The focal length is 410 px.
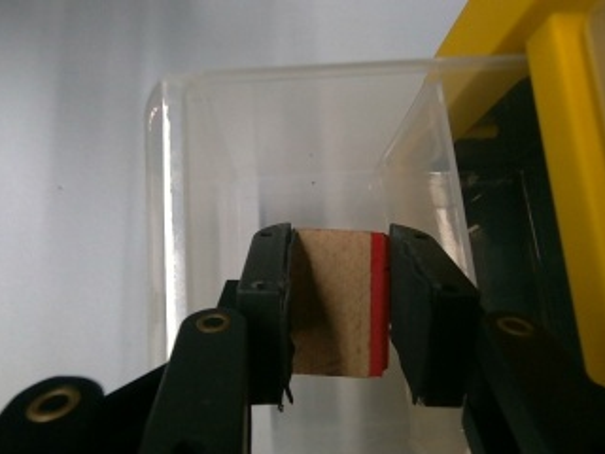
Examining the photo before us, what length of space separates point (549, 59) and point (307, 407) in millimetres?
160

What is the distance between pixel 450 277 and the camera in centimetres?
7.5

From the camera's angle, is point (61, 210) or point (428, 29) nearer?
point (61, 210)

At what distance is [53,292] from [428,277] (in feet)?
0.594

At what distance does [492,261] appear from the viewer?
0.615 feet

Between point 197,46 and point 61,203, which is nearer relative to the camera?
point 61,203

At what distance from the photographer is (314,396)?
187mm

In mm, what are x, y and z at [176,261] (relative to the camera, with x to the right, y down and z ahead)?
(-28, 8, 93)

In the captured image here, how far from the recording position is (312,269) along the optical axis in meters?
0.090

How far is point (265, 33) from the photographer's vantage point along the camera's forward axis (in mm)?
227

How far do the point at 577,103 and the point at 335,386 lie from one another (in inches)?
5.81

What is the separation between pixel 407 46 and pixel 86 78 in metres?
0.175

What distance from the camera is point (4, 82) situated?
0.690 feet

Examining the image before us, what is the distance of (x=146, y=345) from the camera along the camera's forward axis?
187mm

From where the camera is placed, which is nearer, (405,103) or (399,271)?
(399,271)

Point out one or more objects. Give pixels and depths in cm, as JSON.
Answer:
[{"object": "small wooden block", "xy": [337, 301], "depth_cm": 8.9}]

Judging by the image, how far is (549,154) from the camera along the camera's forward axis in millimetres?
97

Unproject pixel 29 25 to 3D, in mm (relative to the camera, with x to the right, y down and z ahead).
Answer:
(-147, -109, 218)
